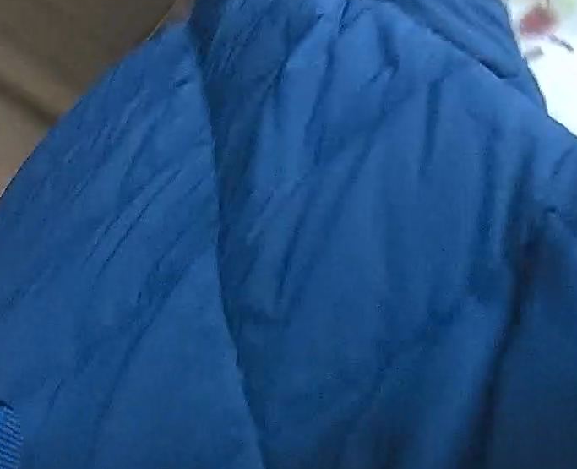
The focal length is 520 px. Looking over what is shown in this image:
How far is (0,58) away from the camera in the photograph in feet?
3.21

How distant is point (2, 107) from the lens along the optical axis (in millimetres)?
1056

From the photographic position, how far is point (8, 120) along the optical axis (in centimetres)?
108.0

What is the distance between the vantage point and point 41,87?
3.446 feet

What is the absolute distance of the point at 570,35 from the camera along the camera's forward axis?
15.1cm
